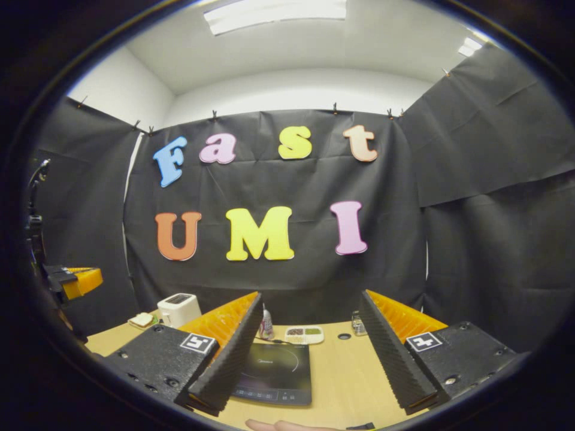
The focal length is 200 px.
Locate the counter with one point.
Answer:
(342, 371)

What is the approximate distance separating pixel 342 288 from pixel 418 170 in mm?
884

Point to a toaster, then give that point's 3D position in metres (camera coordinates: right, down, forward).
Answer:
(179, 308), at (-0.477, 0.440, 0.636)

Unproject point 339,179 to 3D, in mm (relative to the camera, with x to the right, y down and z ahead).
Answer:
(286, -227, 1032)

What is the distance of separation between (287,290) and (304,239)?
1.065ft

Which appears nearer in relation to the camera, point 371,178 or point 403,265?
point 403,265

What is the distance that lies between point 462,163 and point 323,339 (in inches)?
41.46

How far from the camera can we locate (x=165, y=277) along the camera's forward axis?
946mm

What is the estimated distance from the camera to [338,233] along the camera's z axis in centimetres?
97.1

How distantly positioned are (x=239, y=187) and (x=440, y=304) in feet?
4.377

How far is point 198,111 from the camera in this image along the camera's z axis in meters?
1.365

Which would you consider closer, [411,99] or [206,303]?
[206,303]

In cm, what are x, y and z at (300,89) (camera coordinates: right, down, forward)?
(7.6, -127.8, 137.0)

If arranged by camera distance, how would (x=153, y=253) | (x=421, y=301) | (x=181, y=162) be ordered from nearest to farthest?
(x=421, y=301), (x=153, y=253), (x=181, y=162)

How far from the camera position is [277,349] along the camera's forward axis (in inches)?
20.25

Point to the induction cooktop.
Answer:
(277, 374)

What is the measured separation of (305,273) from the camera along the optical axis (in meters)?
0.953

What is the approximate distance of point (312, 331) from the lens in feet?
2.259

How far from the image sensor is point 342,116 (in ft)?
3.731

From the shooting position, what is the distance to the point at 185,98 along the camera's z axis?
1.460 meters
